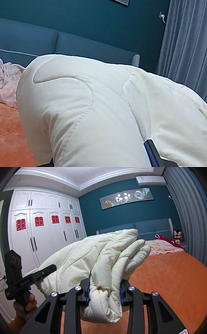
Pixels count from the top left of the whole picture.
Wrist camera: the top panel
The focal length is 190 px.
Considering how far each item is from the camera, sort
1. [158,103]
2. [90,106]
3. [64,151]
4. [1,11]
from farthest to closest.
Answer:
1. [1,11]
2. [158,103]
3. [90,106]
4. [64,151]

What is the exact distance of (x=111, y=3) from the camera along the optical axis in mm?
2124

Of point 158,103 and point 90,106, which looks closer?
point 90,106

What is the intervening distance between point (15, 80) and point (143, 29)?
1677mm

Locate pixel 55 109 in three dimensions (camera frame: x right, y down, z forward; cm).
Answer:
(-3.1, 1.7, 11.9)

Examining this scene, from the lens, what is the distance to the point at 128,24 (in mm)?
2259

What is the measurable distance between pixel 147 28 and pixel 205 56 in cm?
86.4

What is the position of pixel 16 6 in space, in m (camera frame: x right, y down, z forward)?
(-0.876, -0.803, 1.711)

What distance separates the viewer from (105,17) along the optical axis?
6.969ft

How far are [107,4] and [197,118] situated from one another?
2.147 meters

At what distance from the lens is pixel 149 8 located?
2.343 metres

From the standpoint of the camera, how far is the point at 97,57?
6.717ft

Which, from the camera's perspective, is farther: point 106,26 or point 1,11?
point 106,26

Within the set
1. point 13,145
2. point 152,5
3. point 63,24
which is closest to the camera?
point 13,145

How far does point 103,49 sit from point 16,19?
38.90 inches

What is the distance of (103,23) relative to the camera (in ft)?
6.965

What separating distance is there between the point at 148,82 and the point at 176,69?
2.153 metres

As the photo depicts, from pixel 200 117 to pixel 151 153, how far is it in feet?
0.359

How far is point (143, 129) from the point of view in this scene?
143mm

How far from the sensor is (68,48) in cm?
191.3

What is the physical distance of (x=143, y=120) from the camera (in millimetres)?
151

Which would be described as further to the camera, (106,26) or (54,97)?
(106,26)

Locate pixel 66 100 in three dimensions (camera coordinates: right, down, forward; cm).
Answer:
(-2.4, 1.1, 12.5)
